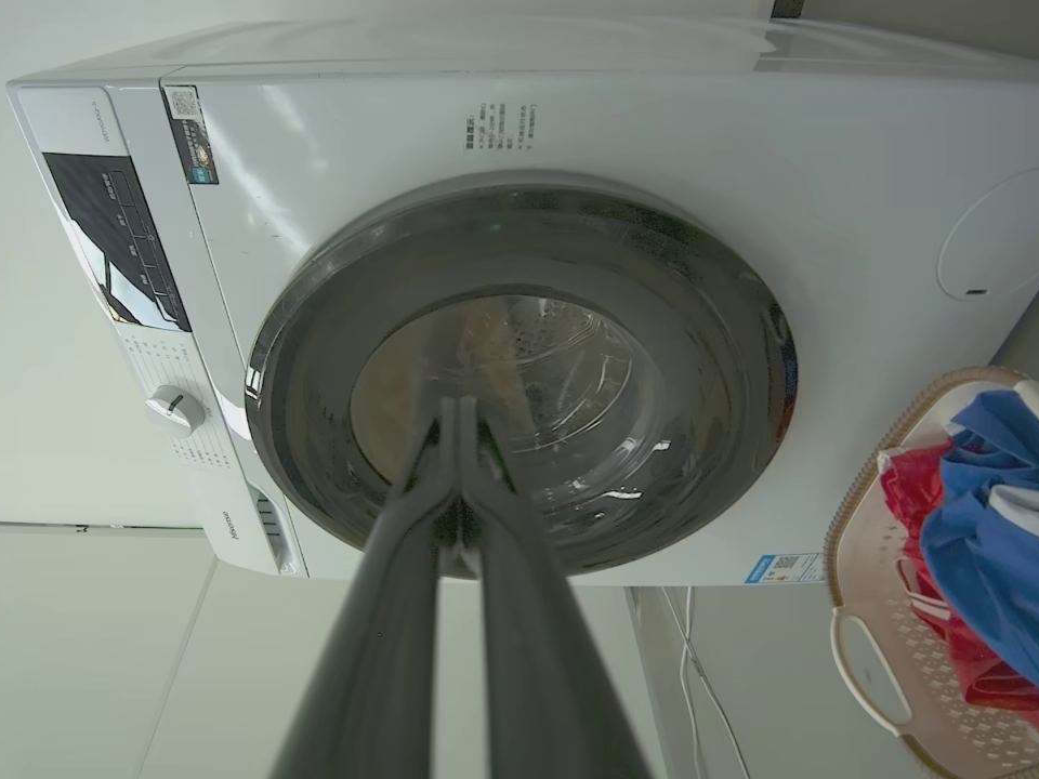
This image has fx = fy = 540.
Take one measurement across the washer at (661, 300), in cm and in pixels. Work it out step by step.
True span ≈ 81.2 cm
Endpoints: (97, 297), (1027, 303)
Span in pixels = √((1027 - 97)² + (303 - 297)²) = 930 px
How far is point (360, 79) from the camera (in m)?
0.344
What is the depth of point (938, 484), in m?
0.449
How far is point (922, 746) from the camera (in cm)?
41.4
